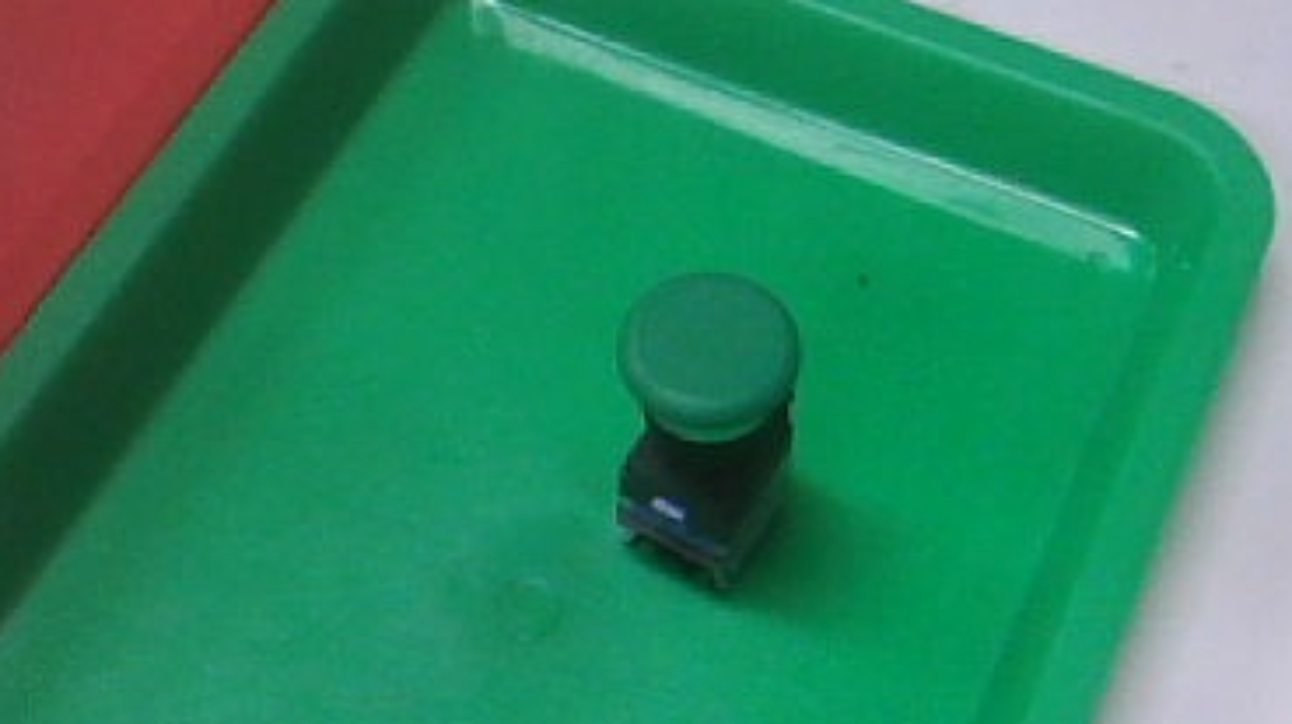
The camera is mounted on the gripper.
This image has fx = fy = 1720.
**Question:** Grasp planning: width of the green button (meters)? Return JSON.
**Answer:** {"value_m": 0.035}

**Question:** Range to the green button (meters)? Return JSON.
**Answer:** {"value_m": 0.348}

